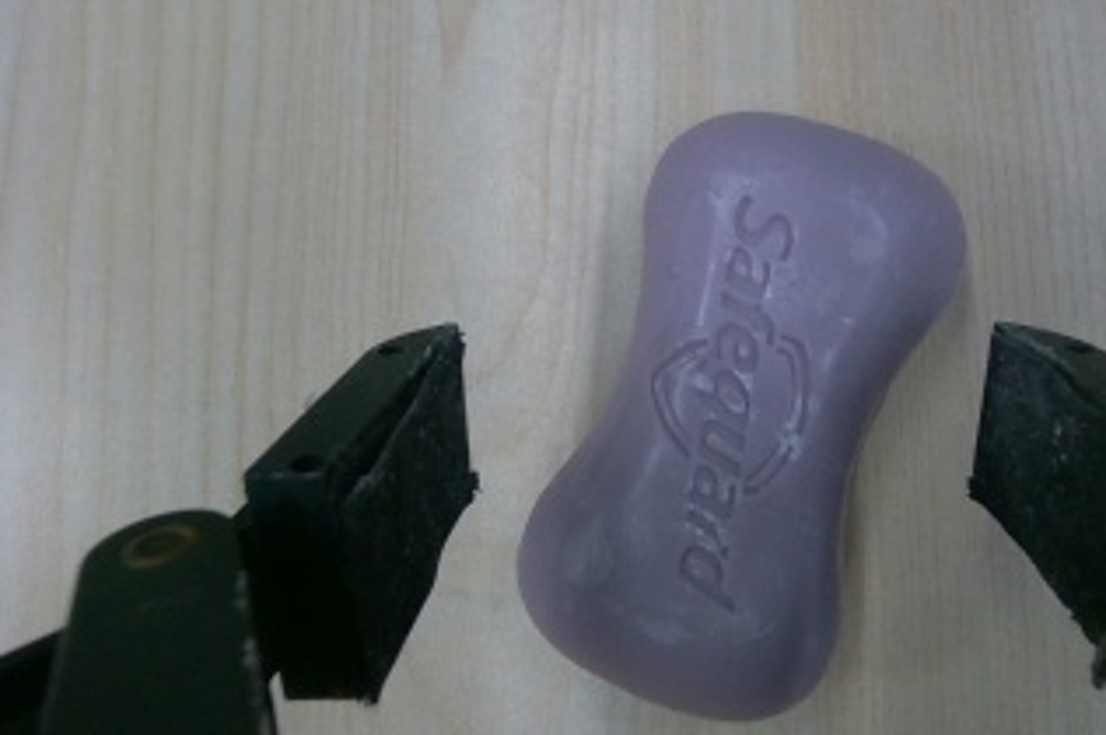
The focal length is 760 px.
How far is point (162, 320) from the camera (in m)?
0.157
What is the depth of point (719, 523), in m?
0.107
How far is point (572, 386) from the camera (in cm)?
14.4
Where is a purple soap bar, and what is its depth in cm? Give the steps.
Location: (680, 558)
Edges: (643, 693), (836, 130)
Apparent size = √((836 − 643)² + (693 − 130)²) = 595 px
Physical size ≈ 8.8 cm
Depth = focal length × physical size ÷ apparent size = 760 × 8.8 ÷ 595 = 11.2 cm
